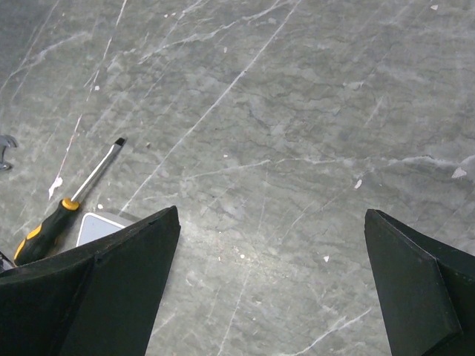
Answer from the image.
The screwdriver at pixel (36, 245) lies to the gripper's left.
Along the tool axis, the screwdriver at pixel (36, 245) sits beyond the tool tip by 9 centimeters.
